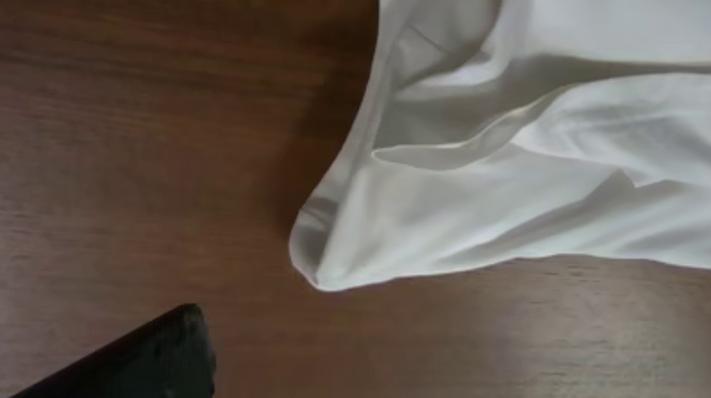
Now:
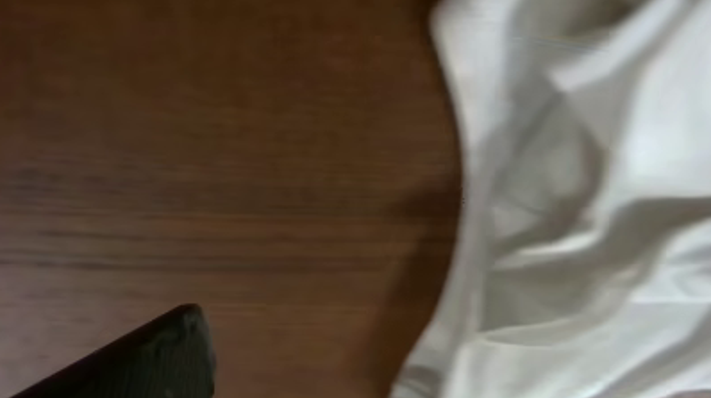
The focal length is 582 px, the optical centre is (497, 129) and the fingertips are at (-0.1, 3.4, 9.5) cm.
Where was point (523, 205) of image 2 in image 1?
[429, 40]
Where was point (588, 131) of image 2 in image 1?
out of view
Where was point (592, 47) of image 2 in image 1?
out of view
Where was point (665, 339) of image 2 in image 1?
[563, 198]
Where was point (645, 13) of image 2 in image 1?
out of view
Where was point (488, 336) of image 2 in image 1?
[380, 153]
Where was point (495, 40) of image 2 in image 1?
out of view
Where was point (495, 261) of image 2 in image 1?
[397, 91]
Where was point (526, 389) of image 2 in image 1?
[420, 221]
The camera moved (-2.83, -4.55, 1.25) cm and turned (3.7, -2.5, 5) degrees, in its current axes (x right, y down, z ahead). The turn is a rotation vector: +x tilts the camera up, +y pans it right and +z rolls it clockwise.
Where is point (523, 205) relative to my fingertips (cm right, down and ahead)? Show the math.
In image 1: (429, 40)
Lens distortion: small
Corrected for the turn = (429, 40) rotated by (-3.7, 2.5, -5) degrees = (449, 83)
Parallax in y = 83 - 205 = -122 px
Pixels from centre = 83 - 129 = -46 px
Depth = (focal length * move down - pixels from centre * move ahead) / parallax = (582 * (-4.55) - (-46) * 1.25) / (-122) = (-2648.1 - (-57.5)) / (-122) = -2590.6 / (-122) = 21.2 cm
Right of the camera = (x - centre x) * depth / focal length = (523 - 497) * 21.2 / 582 = 0.9 cm
Down from the camera = (y - centre y) * depth / focal length = (205 - 129) * 21.2 / 582 = 2.8 cm
From the fingertips = (right, down, depth) - fingertips = (0.9, 2.8, 21.2) - (-0.1, 3.4, 9.5) = (1.0, -0.6, 11.7) cm
Between the fingers? no
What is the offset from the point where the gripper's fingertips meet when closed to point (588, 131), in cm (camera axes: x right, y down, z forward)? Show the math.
In image 1: out of view, so can't triangulate
Estimated depth ≈ 20.7 cm
Right of the camera = (x - centre x) * depth / focal length = (588 - 497) * 20.7 / 582 = 3.2 cm
Down from the camera = (y - centre y) * depth / focal length = (131 - 129) * 20.7 / 582 = 0.1 cm
From the fingertips = (right, down, depth) - fingertips = (3.2, 0.1, 20.7) - (-0.1, 3.4, 9.5) = (3.3, -3.3, 11.2) cm
Between the fingers? no
